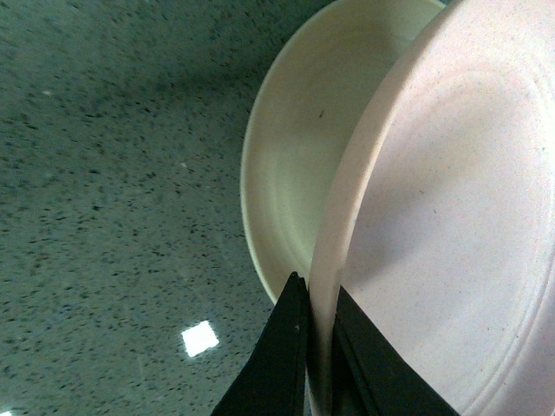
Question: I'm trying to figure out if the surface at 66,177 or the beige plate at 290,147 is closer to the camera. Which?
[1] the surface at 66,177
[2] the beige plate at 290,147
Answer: [1]

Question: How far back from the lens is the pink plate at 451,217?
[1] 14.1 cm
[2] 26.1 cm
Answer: [1]

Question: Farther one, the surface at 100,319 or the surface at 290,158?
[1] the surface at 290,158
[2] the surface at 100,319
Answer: [1]

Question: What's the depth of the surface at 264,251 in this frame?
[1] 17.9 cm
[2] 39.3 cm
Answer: [1]

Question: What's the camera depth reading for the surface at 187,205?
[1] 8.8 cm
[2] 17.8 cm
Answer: [2]

